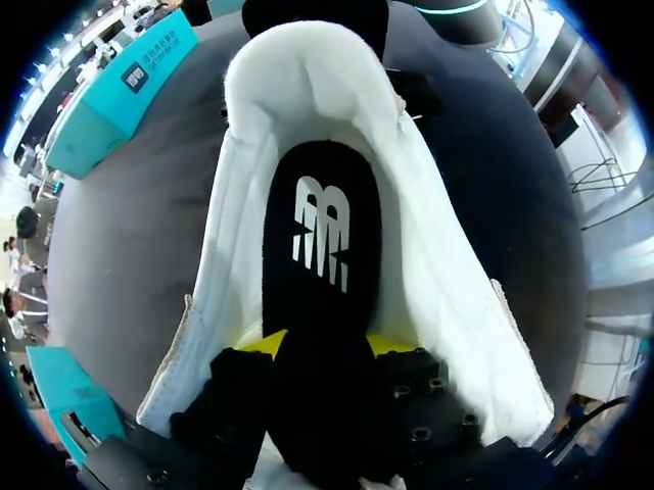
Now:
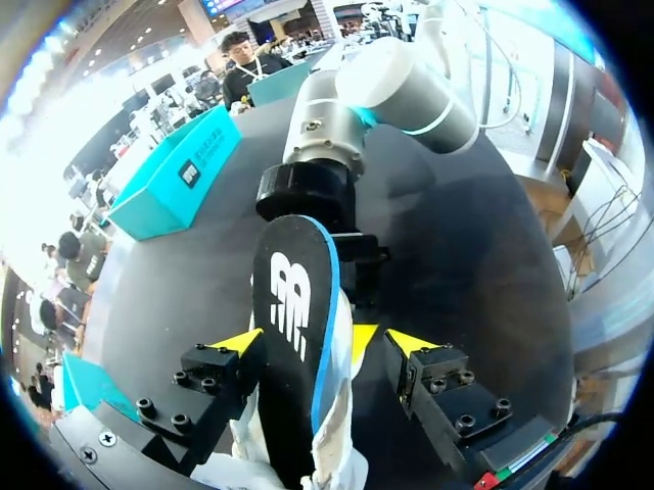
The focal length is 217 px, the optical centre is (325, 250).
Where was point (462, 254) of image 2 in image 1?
[490, 146]
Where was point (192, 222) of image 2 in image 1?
[136, 130]
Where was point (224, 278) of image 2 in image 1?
[172, 178]
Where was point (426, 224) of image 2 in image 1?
[446, 106]
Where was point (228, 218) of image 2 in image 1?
[179, 111]
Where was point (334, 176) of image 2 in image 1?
out of view
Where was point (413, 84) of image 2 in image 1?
out of view
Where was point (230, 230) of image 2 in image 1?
[181, 121]
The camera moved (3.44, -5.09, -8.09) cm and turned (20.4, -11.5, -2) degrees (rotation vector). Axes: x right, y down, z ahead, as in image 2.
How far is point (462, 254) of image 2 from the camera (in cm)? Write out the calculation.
In image 1: (490, 146)
Lens distortion: too large to triangulate
Depth ~ 22.3 cm
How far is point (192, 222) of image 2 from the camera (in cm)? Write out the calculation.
In image 1: (136, 130)
Lens distortion: too large to triangulate
Depth ~ 40.6 cm
